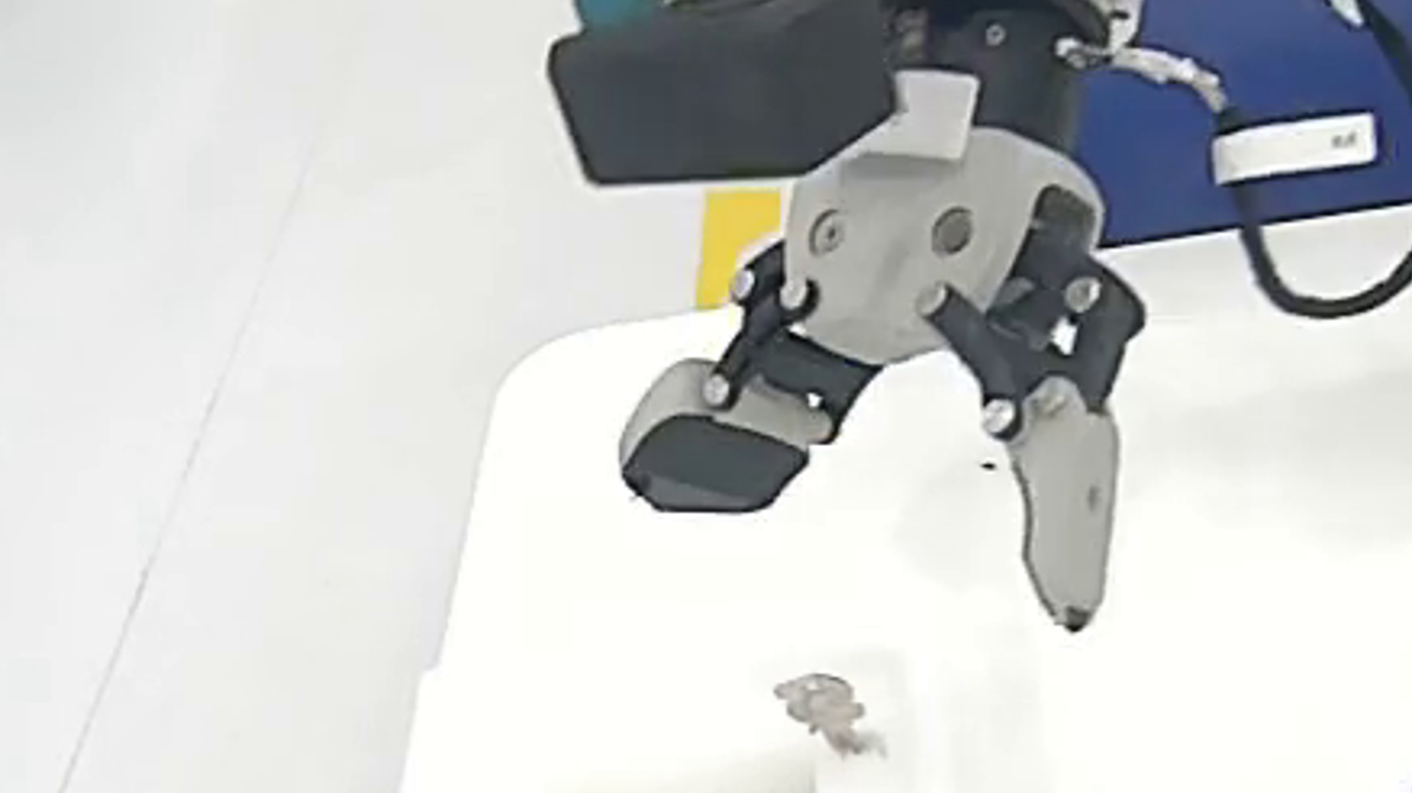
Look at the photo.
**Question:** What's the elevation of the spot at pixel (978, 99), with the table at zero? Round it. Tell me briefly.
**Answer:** The spot at pixel (978, 99) is 27 cm above the table.

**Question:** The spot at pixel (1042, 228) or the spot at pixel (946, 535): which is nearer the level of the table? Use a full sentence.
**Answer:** Of the spot at pixel (1042, 228) and the spot at pixel (946, 535), the spot at pixel (946, 535) is lower.

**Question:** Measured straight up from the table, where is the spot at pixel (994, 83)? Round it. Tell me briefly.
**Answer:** The spot at pixel (994, 83) is 27 cm above the table.

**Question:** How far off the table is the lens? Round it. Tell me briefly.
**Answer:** The camera is 46 cm above the table.

